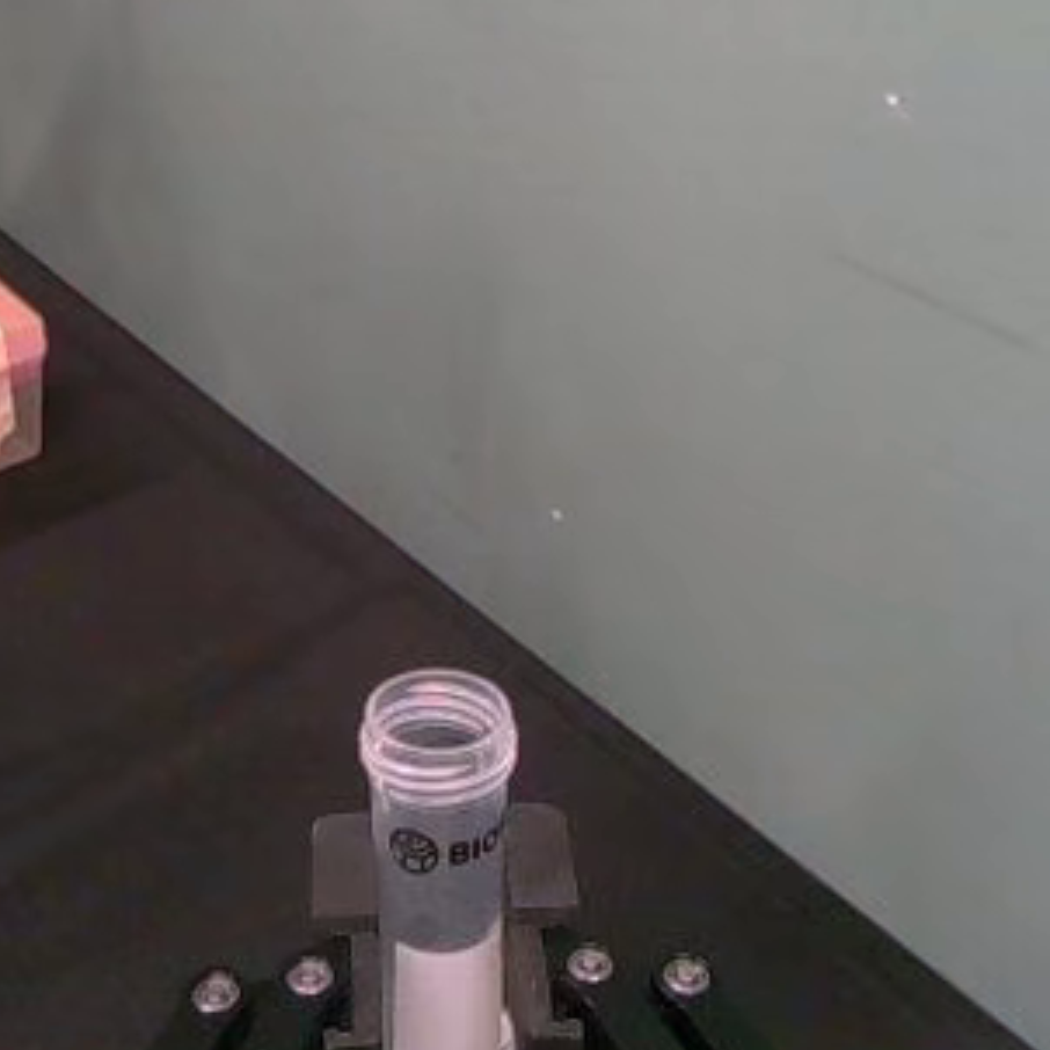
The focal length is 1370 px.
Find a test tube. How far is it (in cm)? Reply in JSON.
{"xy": [439, 728], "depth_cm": 15.0}
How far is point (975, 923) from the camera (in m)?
0.772
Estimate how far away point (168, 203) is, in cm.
111.6
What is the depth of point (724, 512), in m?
0.802
